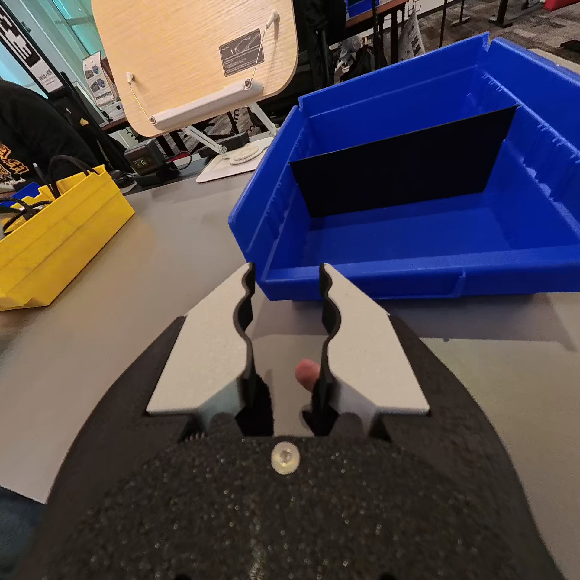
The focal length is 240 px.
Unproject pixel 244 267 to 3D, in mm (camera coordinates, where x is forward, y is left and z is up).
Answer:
(125, 24, 12)

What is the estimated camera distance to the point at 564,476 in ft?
0.381

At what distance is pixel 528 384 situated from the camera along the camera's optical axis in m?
0.142

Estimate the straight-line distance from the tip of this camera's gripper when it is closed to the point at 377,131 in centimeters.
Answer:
30.2

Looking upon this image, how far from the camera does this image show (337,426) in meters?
0.058

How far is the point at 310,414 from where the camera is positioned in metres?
0.168

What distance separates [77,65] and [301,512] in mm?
7418

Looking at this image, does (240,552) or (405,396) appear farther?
(405,396)

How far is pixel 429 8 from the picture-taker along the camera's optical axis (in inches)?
166.96

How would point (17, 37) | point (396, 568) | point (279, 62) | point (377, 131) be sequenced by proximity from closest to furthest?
point (396, 568) → point (377, 131) → point (279, 62) → point (17, 37)

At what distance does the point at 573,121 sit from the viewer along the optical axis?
0.483 ft

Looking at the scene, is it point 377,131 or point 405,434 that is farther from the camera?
point 377,131

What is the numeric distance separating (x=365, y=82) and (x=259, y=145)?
321 mm

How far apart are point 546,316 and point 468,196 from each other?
0.146m

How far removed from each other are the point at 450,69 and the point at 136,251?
51.0 cm

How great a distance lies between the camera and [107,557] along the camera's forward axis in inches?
1.50

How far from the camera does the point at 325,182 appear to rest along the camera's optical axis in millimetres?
270

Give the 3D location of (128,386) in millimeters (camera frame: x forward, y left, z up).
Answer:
(68, 45, -27)

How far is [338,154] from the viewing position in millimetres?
243

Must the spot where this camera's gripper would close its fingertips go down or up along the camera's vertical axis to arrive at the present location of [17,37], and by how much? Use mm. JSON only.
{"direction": "up", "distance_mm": 734}

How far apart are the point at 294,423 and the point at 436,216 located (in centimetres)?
23.6

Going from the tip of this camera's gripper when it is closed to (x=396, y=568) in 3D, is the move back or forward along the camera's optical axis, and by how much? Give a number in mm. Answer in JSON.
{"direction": "back", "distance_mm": 115}

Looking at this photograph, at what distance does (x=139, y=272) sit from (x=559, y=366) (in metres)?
0.457

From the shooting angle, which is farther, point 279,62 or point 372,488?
point 279,62

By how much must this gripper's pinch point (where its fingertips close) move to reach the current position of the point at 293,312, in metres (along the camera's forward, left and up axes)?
(0.079, -0.004, -0.037)

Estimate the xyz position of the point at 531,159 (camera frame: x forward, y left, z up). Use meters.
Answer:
(0.181, -0.179, 0.097)

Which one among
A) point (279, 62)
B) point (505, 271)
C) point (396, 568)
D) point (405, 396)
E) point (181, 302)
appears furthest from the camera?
point (279, 62)
